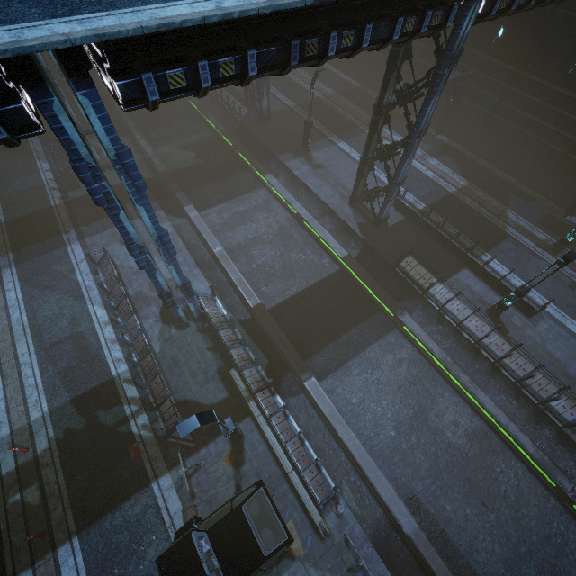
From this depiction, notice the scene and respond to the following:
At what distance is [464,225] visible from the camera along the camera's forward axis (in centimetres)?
1997

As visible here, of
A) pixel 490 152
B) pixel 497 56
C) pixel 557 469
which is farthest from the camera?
pixel 490 152

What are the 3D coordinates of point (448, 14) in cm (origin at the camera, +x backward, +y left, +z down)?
(-999, -557, -948)

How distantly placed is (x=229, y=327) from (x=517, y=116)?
25.2 m

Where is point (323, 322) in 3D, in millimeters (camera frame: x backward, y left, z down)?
(-16828, -2077, 2025)

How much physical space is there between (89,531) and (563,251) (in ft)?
96.0

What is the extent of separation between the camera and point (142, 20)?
5.48 meters

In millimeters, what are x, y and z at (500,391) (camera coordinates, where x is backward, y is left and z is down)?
(-14633, -10815, 5236)

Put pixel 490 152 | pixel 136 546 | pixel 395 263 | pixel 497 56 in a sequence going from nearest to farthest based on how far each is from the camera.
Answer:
pixel 136 546, pixel 395 263, pixel 497 56, pixel 490 152

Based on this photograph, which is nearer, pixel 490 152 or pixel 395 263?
pixel 395 263

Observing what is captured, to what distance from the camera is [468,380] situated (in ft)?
47.9

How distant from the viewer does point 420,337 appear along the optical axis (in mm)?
15773

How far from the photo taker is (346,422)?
1336cm

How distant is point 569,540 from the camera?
1193cm

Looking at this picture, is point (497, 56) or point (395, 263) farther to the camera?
point (497, 56)

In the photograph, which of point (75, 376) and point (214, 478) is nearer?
point (214, 478)

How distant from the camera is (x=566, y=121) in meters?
18.9

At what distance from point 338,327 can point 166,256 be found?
10.2 metres

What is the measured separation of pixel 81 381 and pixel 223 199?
14852 mm

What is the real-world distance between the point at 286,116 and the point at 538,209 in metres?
21.8

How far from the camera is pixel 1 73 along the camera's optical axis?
5.49 m

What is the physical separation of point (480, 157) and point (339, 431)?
25.1 meters

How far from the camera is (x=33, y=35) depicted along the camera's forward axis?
5.02 meters
